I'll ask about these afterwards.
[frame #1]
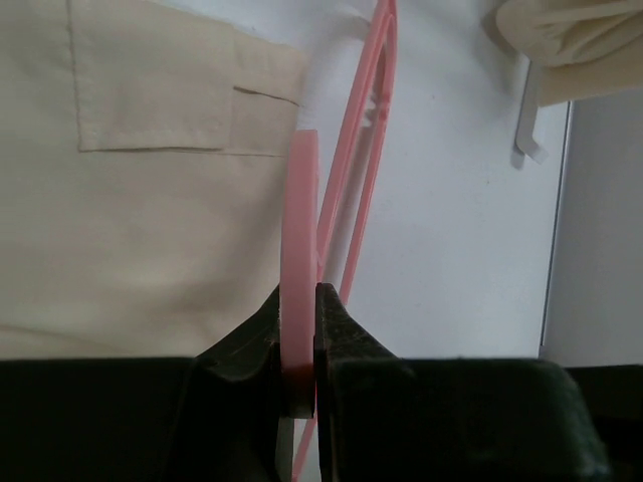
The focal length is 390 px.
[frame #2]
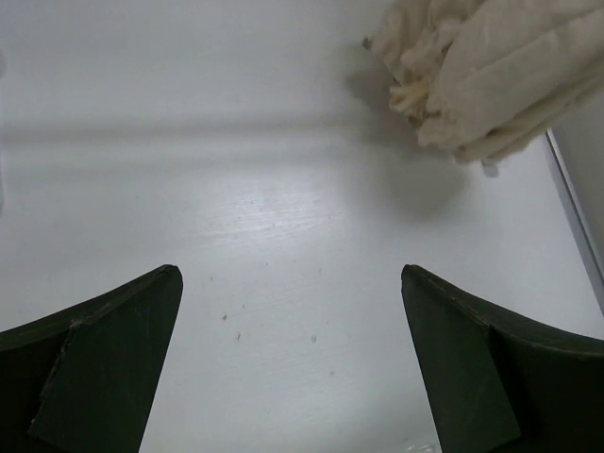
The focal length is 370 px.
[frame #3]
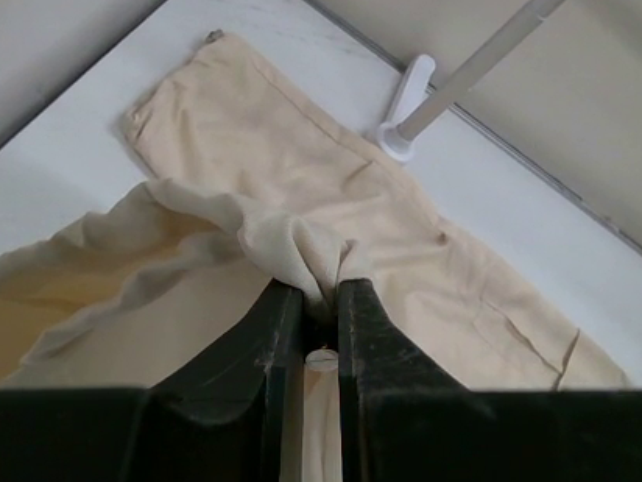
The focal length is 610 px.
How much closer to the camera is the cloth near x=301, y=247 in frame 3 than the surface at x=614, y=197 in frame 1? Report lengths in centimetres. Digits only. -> 42.5
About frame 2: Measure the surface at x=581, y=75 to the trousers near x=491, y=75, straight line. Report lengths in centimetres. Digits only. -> 7.6
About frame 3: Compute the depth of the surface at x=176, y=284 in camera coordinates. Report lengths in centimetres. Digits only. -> 16.9
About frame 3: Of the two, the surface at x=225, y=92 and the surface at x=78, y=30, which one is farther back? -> surface at x=225, y=92
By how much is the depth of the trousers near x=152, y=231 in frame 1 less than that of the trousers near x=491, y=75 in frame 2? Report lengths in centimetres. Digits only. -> 13.8
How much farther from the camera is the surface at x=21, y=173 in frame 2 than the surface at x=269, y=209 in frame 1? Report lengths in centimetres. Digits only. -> 15.2
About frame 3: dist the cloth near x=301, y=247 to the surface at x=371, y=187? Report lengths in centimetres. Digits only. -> 54.1
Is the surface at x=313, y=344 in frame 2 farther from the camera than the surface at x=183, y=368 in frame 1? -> Yes.
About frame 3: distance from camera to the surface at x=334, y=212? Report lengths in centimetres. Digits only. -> 63.8
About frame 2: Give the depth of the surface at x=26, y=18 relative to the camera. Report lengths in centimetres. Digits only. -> 44.7
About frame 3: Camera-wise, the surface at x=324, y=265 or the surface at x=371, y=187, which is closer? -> surface at x=324, y=265
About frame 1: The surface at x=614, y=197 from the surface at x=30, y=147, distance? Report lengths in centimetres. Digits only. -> 66.8
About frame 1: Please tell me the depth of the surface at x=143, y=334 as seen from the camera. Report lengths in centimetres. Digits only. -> 21.3
